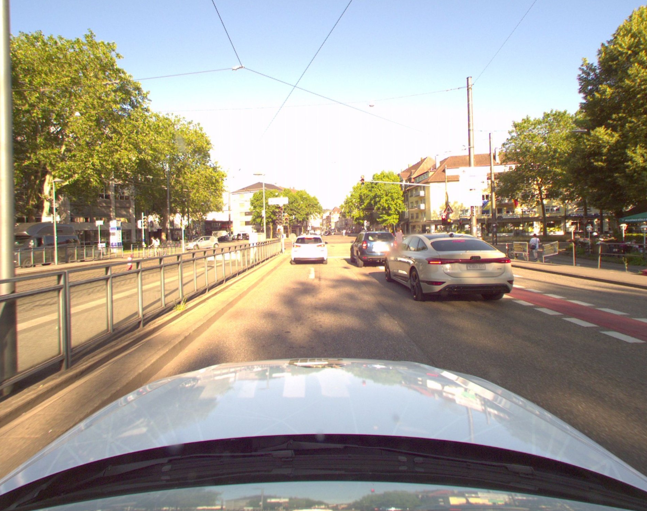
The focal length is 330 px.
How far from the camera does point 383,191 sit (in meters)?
73.2

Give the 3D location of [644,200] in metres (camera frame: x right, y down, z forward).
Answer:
(26.82, -4.65, 28.73)

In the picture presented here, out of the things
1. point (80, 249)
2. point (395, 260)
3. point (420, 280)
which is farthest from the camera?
point (80, 249)

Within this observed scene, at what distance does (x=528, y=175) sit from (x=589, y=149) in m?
19.7

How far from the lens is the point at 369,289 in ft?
29.3

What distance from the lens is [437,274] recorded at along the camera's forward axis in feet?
22.2

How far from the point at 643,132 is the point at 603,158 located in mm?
2560

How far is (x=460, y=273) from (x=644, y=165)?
24.4m

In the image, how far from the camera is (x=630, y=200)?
25.2 metres

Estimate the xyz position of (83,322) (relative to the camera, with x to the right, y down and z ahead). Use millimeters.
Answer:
(-3682, 1004, 5034)

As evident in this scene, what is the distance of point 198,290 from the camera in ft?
22.9

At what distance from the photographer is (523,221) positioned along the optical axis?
6869 centimetres

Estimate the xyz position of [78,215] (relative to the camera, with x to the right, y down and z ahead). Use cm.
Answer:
(-3931, -634, 5137)

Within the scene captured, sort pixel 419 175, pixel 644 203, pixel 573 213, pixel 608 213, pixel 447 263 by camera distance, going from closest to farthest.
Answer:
pixel 447 263
pixel 644 203
pixel 608 213
pixel 573 213
pixel 419 175

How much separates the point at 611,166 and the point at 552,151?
59.6ft

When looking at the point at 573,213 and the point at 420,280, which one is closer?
the point at 420,280

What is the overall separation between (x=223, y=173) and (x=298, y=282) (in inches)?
1931

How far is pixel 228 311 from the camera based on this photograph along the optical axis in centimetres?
667

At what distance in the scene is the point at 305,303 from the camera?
7.32 meters

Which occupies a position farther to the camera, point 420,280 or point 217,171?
point 217,171

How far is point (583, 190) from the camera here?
31.5 meters

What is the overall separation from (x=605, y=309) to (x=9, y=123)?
929 centimetres

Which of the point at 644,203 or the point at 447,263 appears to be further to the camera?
the point at 644,203
